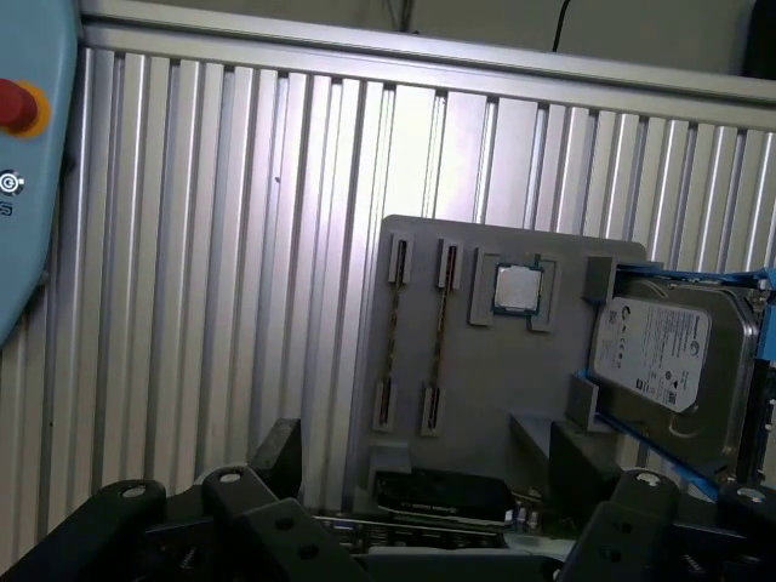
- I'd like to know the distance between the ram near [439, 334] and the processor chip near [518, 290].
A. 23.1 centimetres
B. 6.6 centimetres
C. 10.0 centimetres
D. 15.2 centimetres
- B
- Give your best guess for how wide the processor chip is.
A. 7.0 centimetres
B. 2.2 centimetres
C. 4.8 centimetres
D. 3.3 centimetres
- D
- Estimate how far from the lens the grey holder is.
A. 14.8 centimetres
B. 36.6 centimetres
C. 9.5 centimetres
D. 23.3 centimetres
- B
